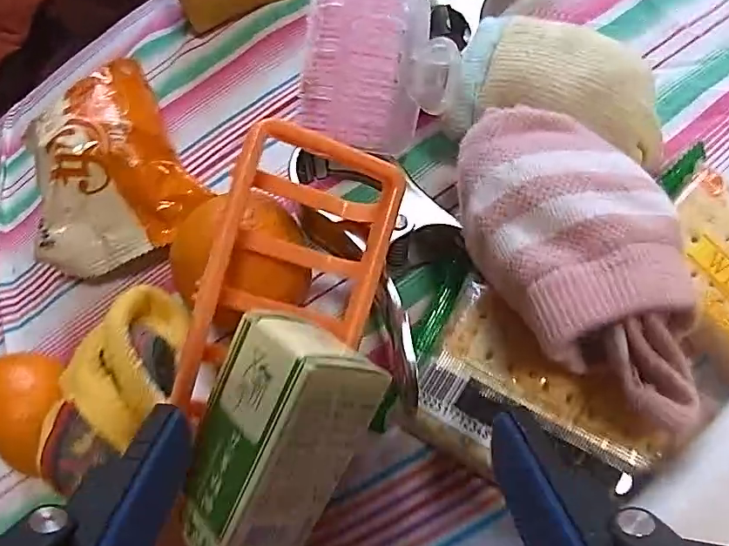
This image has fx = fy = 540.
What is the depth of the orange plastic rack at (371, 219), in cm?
14.4
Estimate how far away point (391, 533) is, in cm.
15.3
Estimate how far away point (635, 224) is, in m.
0.116
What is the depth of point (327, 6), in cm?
18.0
